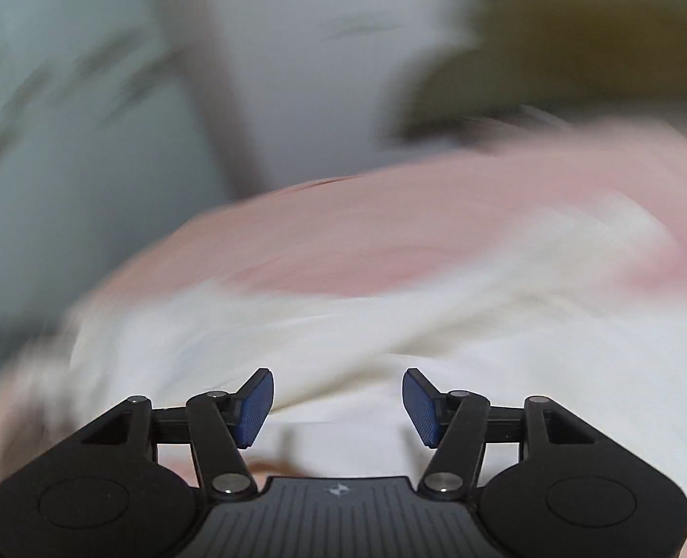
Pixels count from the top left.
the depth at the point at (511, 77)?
1.152 meters
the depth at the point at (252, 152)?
1.684 meters
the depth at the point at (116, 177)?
1.105 meters
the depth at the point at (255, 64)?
1.436 meters
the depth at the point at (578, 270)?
0.269 meters
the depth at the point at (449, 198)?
0.501 meters
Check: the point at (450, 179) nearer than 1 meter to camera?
yes
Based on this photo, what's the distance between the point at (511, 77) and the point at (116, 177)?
1.541 meters
